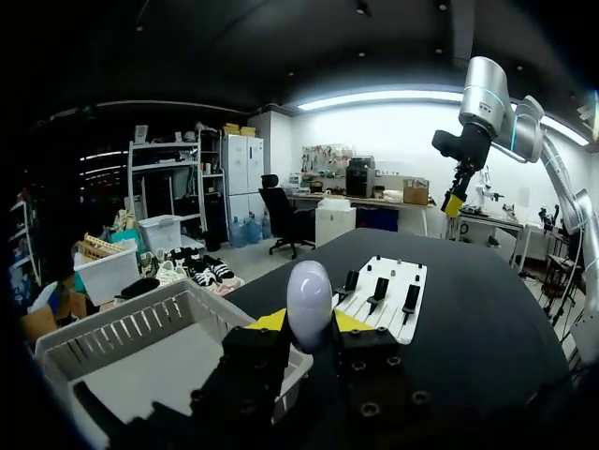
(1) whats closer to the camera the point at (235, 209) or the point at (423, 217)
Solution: the point at (423, 217)
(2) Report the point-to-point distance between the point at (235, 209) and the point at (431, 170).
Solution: 333 centimeters
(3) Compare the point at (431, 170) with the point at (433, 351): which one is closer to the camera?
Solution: the point at (433, 351)
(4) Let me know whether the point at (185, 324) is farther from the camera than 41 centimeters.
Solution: no
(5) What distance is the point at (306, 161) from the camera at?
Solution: 389 centimeters
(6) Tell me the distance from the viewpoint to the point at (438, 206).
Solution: 263 centimeters
